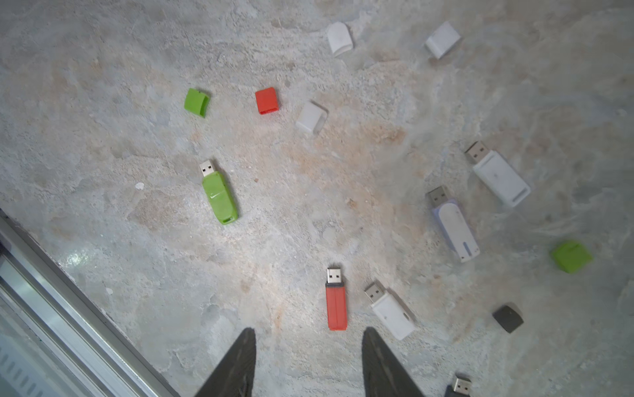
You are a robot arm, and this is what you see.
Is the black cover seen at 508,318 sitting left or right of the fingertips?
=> Right
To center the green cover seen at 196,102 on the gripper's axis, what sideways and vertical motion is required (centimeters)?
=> Left 10 centimeters, up 8 centimeters
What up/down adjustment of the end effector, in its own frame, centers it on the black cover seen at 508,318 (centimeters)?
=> Down 7 centimeters
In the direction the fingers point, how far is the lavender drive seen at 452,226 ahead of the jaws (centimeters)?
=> 9 centimeters
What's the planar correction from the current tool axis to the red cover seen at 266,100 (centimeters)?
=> Left 4 centimeters, up 8 centimeters
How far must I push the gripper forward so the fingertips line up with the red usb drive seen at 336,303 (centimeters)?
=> 8 centimeters
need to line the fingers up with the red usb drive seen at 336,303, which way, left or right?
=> Right
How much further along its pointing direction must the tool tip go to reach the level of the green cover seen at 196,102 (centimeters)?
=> 15 centimeters
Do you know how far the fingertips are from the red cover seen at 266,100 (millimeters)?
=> 173 millimeters
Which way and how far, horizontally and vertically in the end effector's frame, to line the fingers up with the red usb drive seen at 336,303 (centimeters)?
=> Right 2 centimeters, down 7 centimeters
